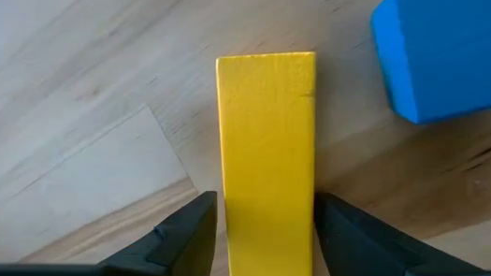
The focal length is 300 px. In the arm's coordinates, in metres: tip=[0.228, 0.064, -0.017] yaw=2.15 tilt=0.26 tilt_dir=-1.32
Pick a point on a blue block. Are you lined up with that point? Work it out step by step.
Blue block: at (458, 30)
Going straight down, the gripper lands at: (273, 207)
Offset right in the image ~ 0.041 m
Offset up in the image ~ 0.055 m
Image right, in the arm's axes = (cos(yaw), sin(yaw)) = (cos(2.15), sin(2.15)) = (-0.547, 0.837)
Image up, in the arm's axes = (-sin(yaw), cos(yaw)) = (-0.837, -0.547)
Move = offset right * image right + offset up * image up = 0.041 * (-0.547, 0.837) + 0.055 * (-0.837, -0.547) = (-0.068, 0.004) m
Goal = tip + move = (0.228, 0.064) + (-0.068, 0.004) = (0.160, 0.068) m
Distance to move = sqrt((-0.068)**2 + 0.004**2) = 0.068 m
Lined up (within 0.02 m)? 0.068 >= 0.02, so no
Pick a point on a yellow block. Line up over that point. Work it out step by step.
Yellow block: at (267, 81)
Going straight down, the gripper lands at: (273, 207)
Offset right in the image ~ 0.000 m
Offset up in the image ~ 0.044 m
Image right, in the arm's axes = (cos(yaw), sin(yaw)) = (cos(2.15), sin(2.15)) = (-0.547, 0.837)
Image up, in the arm's axes = (-sin(yaw), cos(yaw)) = (-0.837, -0.547)
Move = offset right * image right + offset up * image up = 0.000 * (-0.547, 0.837) + 0.044 * (-0.837, -0.547) = (-0.037, -0.024) m
Goal = tip + move = (0.228, 0.064) + (-0.037, -0.024) = (0.191, 0.040) m
Distance to move = sqrt((-0.037)**2 + (-0.024)**2) = 0.044 m
Lined up before the move (within 0.02 m)? 0.044 >= 0.02, so no
